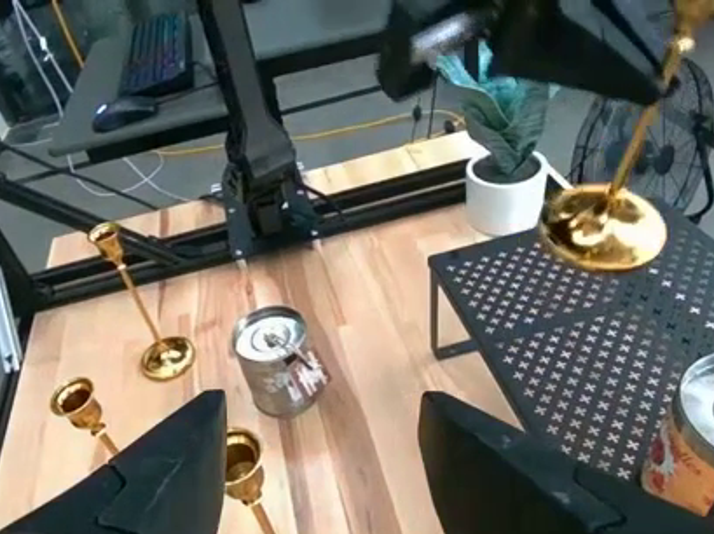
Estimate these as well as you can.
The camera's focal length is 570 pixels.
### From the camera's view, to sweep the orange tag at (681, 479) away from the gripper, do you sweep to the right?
yes

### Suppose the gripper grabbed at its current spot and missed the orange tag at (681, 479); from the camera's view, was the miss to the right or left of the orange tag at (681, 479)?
left

